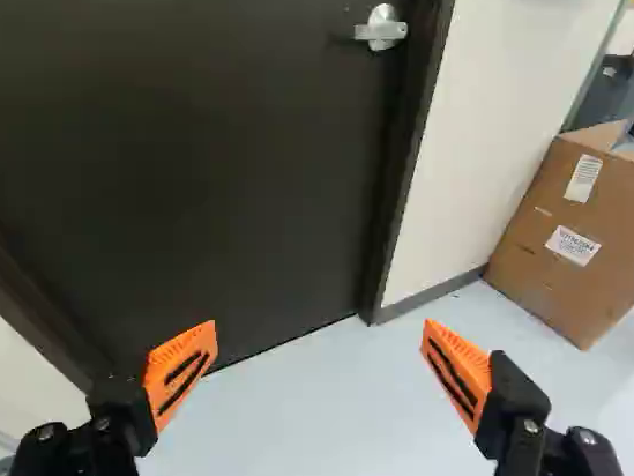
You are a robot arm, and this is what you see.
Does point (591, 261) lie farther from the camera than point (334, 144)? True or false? true
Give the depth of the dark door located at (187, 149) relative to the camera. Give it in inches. About 23.6 inches from the camera.
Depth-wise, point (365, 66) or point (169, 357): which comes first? Point (169, 357), I think.
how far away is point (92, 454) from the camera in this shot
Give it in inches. The camera is 3.4 inches from point (92, 454).
